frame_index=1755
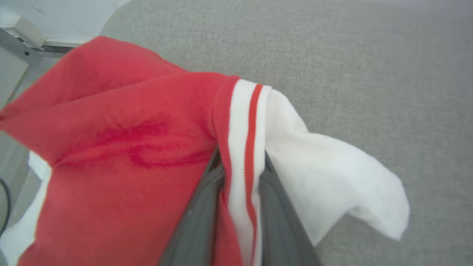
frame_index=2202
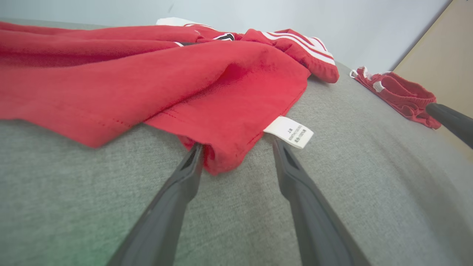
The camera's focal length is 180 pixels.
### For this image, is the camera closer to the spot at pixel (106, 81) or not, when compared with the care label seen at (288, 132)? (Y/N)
Y

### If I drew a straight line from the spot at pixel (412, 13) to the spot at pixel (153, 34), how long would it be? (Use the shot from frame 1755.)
277 mm

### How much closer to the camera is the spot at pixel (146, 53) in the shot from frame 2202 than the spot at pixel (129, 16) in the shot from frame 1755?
58 mm

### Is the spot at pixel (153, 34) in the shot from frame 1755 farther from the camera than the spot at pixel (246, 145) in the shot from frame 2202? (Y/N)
Y

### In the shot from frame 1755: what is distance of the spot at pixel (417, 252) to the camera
103 mm

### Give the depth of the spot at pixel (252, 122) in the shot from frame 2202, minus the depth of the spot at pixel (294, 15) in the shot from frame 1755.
-37 mm

